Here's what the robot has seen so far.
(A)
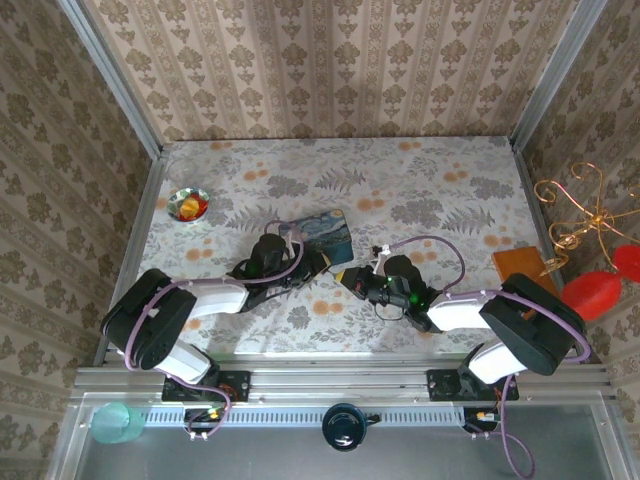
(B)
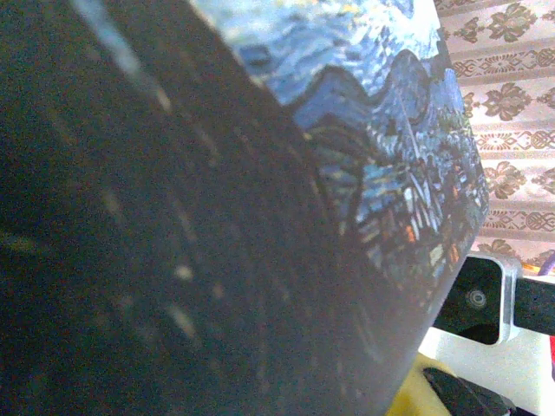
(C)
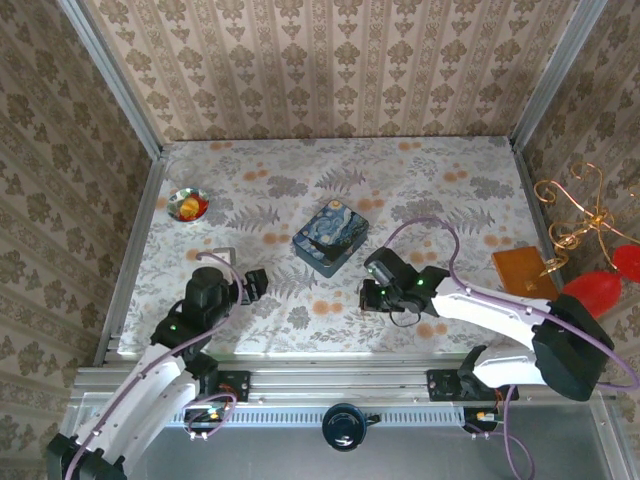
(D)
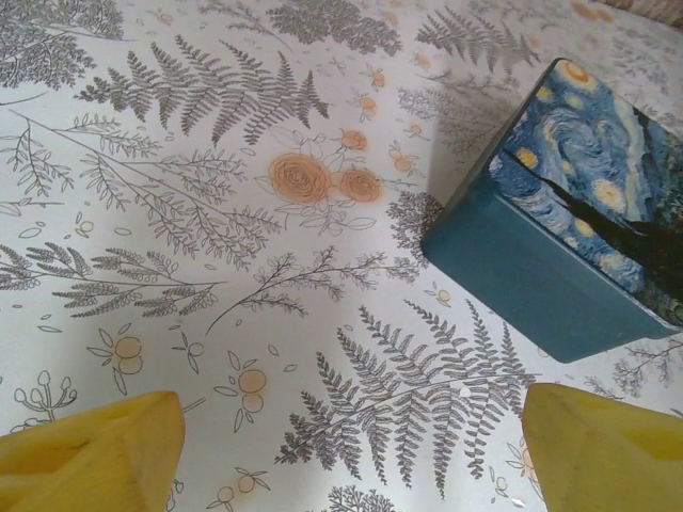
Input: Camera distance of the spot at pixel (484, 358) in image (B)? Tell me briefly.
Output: Depth: 16 cm.
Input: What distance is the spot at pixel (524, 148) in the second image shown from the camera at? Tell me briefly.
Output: About 59 cm.
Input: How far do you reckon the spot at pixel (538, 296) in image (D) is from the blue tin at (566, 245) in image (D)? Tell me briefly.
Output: I'd say 4 cm.
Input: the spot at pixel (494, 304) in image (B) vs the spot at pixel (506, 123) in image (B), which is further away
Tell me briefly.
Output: The spot at pixel (506, 123) in image (B) is further.
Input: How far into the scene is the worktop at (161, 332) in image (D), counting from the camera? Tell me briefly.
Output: I'd estimate 20 cm.
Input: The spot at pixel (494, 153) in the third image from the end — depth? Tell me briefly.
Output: 61 cm, roughly.
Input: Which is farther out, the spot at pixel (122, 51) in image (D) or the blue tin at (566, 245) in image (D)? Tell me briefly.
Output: The spot at pixel (122, 51) in image (D), by depth.
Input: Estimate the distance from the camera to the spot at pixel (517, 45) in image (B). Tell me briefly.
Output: The depth is 60 cm.
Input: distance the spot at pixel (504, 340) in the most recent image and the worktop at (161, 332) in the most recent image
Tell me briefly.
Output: Close to 19 cm.
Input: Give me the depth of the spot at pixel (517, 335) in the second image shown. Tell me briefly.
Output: Maybe 16 cm.
